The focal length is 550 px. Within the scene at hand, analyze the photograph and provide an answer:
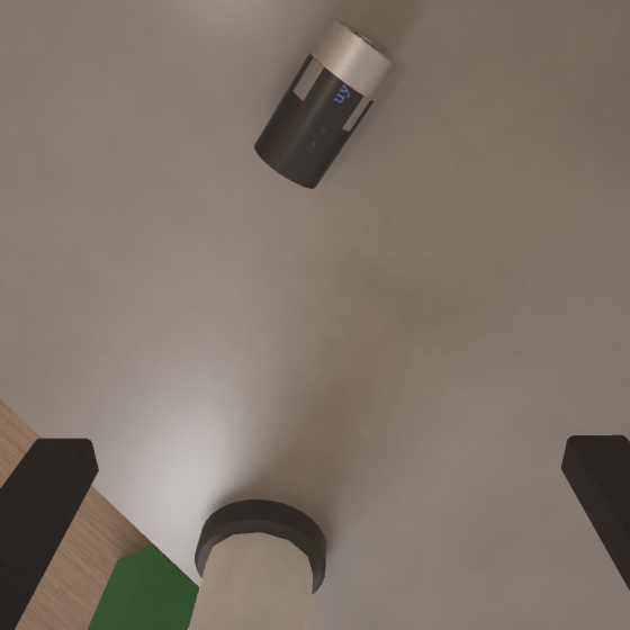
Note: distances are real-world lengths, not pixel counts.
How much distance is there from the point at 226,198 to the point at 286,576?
0.23 metres

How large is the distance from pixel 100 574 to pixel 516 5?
59.37 inches

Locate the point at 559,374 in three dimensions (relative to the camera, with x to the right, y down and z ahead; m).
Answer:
(0.137, 0.033, 0.311)

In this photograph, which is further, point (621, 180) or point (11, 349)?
point (11, 349)

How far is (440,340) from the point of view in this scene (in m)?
0.31

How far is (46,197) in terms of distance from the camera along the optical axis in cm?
28.0

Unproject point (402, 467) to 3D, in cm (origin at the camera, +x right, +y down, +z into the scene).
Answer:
(5.5, 9.7, 35.1)

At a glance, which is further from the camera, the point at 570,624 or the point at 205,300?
the point at 570,624

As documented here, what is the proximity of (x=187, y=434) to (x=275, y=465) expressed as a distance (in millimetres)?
59

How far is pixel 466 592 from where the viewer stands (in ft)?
1.32

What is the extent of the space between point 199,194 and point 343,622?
0.34 meters

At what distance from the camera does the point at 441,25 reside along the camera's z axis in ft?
0.77

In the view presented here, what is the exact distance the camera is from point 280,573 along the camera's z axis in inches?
13.26

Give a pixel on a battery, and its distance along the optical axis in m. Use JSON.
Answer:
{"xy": [324, 105], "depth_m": 0.221}

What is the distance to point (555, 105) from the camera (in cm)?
24.6

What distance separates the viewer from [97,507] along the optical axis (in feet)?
4.13

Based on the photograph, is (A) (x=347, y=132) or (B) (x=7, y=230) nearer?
(A) (x=347, y=132)

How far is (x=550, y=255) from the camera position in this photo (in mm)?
279
